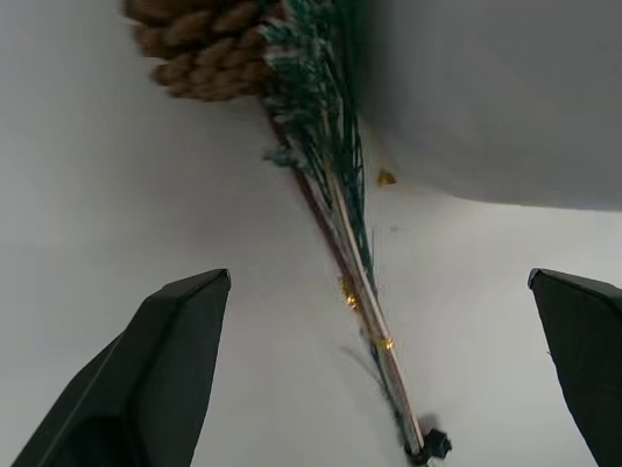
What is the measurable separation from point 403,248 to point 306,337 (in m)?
0.042

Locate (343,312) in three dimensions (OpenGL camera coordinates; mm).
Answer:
(10, -26, -146)

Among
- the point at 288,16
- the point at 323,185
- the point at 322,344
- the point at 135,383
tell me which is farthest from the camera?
the point at 322,344

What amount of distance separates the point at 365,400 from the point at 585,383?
0.287ft

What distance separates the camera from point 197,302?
0.087 meters

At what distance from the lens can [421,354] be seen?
156 millimetres

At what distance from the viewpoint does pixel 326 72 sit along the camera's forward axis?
3.95 inches

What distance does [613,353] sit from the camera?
0.072 meters

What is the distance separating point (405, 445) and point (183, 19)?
14.9 cm

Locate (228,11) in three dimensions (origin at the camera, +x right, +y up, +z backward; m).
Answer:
(-0.016, 0.044, -0.092)

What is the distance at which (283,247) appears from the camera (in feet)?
0.448

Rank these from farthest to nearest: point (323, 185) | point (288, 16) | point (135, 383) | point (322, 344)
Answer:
point (322, 344) → point (323, 185) → point (288, 16) → point (135, 383)

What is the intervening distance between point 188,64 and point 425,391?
0.425 feet

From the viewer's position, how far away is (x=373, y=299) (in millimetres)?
139

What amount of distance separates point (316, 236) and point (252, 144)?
3.3 centimetres

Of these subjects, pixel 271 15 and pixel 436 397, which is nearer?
pixel 271 15

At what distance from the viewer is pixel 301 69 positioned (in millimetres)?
97

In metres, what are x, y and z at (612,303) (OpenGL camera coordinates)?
(0.052, -0.012, -0.075)

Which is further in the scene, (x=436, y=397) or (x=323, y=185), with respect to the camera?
(x=436, y=397)

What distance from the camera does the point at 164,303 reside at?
3.18 inches

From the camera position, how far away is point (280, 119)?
11.0 cm

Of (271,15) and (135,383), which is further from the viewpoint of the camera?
(271,15)

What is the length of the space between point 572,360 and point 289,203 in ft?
0.269
